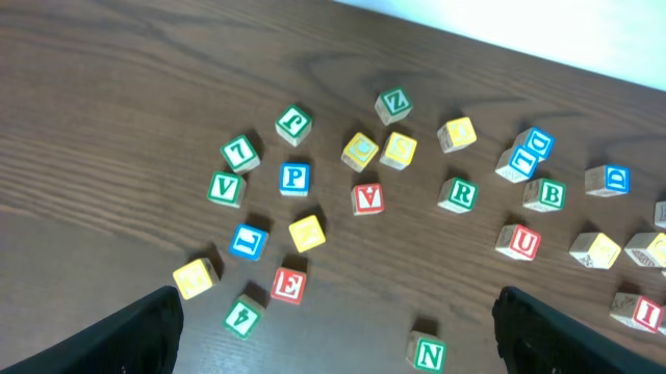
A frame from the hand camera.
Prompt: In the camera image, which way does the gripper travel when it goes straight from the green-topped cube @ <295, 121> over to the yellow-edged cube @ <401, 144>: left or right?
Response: right

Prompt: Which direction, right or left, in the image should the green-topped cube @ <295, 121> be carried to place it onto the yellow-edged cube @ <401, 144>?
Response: right

